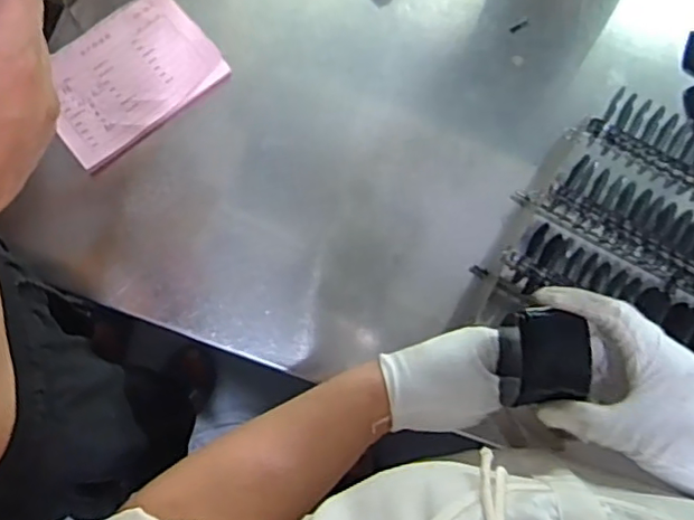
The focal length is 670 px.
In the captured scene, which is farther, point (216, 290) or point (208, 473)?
point (216, 290)

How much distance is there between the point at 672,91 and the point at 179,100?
1.590 feet

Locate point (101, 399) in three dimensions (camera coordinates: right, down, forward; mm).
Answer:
(-206, 117, 546)

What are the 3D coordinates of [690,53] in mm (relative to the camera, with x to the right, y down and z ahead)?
(355, -217, 741)

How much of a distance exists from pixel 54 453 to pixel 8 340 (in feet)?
0.308

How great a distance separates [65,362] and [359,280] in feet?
0.916

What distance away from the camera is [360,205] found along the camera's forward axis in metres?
0.660

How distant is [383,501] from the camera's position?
362mm

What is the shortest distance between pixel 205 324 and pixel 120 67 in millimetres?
271

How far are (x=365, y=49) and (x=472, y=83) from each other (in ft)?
0.376

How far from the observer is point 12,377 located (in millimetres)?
418

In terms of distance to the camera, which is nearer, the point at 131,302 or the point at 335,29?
the point at 131,302

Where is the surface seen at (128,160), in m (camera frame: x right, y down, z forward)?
(-0.212, -0.097, 0.632)

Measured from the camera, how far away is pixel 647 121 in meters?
0.626

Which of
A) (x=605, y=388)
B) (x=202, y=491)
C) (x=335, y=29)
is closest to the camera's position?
(x=202, y=491)

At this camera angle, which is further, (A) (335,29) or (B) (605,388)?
(A) (335,29)

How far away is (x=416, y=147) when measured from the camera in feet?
2.214

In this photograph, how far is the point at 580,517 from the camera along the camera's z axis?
360 mm

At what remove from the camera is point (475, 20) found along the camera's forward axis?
713 mm

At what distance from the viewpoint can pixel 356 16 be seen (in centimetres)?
71.1

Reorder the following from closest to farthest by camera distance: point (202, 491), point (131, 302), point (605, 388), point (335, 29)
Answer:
point (202, 491) → point (605, 388) → point (131, 302) → point (335, 29)

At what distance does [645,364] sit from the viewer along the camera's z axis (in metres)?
0.427

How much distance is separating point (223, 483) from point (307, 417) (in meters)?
0.068
